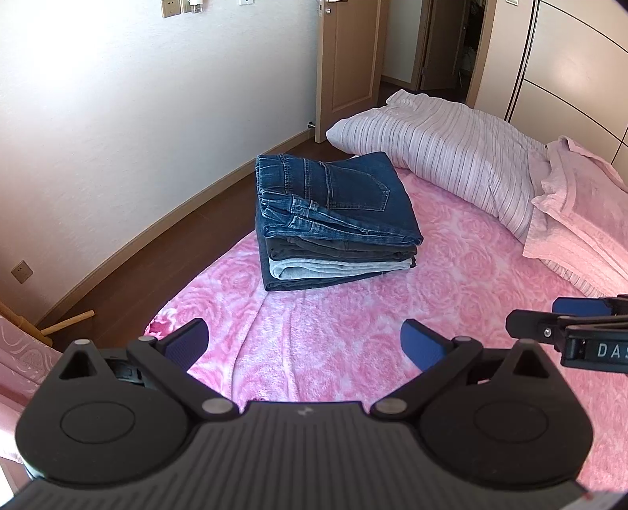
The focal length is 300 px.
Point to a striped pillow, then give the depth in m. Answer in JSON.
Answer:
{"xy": [444, 156], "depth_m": 0.733}

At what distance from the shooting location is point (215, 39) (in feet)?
3.620

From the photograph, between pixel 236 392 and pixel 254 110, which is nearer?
pixel 236 392

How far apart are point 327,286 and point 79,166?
1.137 meters

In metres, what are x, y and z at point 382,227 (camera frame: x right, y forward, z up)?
(0.120, 0.509, 0.048)

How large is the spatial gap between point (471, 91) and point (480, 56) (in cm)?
30.1

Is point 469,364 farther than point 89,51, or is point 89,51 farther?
point 89,51

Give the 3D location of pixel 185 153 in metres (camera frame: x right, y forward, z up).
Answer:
(-0.655, 1.349, 0.517)

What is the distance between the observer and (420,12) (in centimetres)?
221.3

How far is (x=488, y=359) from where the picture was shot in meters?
0.079

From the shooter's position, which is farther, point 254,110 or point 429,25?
point 429,25

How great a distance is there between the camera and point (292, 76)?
1.653 m

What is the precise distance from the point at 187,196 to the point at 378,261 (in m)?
1.269

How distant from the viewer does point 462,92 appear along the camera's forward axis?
3.339 metres

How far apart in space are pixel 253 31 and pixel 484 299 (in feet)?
5.296

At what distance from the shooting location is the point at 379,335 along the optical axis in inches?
21.60

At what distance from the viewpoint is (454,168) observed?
0.725 m

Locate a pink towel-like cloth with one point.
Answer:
[583,204]

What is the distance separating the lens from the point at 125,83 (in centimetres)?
89.4
